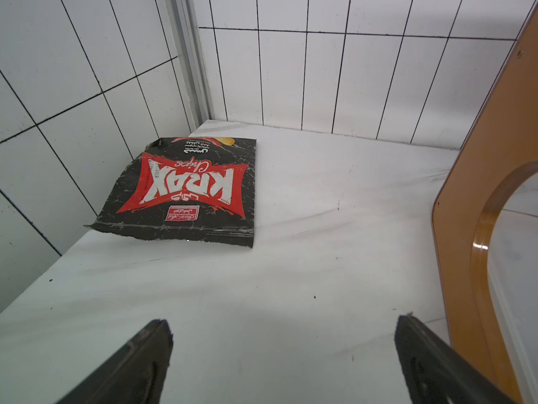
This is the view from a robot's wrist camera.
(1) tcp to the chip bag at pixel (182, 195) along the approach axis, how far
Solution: Close to 0.196 m.
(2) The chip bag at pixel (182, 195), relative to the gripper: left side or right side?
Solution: That's left.
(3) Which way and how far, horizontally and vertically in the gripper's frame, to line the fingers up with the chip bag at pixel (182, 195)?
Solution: It's 0.111 m to the left and 0.048 m down.
